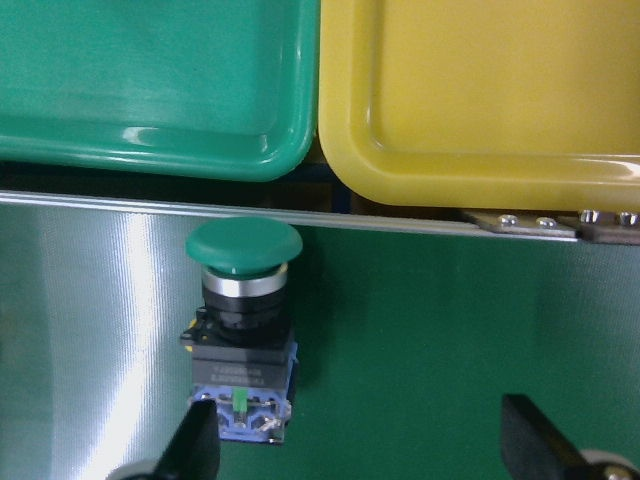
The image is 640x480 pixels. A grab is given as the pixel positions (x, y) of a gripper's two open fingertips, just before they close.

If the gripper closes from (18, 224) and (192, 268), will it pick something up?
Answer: No

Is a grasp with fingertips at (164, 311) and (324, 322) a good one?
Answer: Yes

